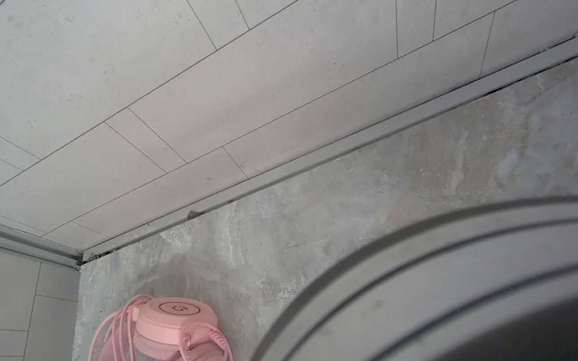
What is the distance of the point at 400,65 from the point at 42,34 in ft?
1.246

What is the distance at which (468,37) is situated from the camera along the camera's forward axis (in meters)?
0.393

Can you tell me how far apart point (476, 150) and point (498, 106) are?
57 mm

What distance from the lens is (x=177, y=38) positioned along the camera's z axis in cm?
29.1

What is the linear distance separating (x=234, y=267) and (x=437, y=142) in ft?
0.977

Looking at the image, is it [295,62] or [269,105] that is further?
[269,105]

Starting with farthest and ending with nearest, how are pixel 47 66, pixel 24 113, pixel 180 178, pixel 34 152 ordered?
pixel 180 178, pixel 34 152, pixel 24 113, pixel 47 66

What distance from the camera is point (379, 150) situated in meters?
0.423

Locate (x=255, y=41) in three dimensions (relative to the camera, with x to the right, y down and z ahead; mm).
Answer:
(-38, -132, 320)

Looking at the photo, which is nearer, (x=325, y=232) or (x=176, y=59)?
(x=176, y=59)

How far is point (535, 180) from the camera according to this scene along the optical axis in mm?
356

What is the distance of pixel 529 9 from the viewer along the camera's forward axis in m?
0.387

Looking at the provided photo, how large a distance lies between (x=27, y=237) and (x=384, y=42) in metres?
0.619

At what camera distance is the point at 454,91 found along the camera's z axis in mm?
443

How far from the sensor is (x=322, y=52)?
353 mm

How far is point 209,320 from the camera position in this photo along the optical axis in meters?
0.340

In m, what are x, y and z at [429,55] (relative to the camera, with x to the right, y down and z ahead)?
(0.157, -0.133, 0.398)
